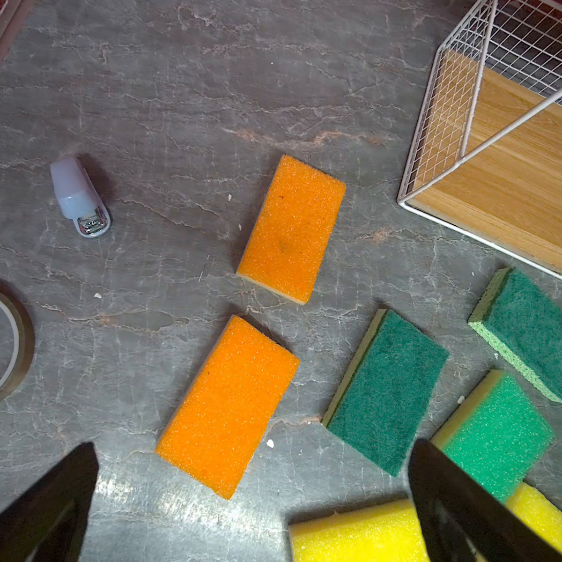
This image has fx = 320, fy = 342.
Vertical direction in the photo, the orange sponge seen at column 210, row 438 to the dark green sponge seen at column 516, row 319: up.
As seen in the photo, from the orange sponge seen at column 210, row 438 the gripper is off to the right.
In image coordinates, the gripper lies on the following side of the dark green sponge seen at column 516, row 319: left.
